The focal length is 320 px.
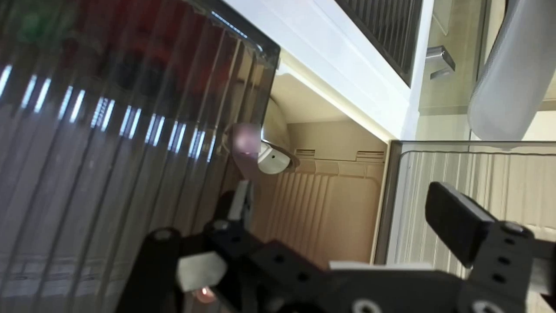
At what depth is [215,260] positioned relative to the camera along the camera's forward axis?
0.366 ft

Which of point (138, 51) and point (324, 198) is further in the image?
point (324, 198)

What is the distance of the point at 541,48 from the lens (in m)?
0.83

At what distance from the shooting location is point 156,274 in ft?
0.30

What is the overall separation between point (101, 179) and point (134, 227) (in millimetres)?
26

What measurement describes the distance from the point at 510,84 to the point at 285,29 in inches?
31.52

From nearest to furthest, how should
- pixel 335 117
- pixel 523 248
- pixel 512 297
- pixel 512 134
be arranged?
pixel 512 297, pixel 523 248, pixel 335 117, pixel 512 134

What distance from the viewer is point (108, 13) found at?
0.435 feet

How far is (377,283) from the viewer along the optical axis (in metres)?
0.09

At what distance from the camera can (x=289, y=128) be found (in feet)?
1.58

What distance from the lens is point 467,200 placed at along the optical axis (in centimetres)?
13.8

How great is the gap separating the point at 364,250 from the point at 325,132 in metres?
0.16

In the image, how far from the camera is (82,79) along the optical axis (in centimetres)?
12.6

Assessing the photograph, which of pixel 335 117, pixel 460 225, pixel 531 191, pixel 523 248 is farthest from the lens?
pixel 335 117

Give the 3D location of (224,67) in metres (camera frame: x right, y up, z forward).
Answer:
(-0.029, 0.048, 0.173)

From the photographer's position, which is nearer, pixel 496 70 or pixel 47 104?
pixel 47 104

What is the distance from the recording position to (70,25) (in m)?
0.12

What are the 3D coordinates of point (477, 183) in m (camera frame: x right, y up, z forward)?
(0.180, -0.024, 0.286)

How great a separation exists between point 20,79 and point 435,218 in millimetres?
181

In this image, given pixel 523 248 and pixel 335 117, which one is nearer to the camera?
pixel 523 248

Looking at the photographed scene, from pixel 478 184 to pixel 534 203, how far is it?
1.61 inches

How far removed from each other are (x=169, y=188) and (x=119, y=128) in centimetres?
3.5

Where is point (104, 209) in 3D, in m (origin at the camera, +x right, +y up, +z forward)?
(-0.072, -0.022, 0.132)
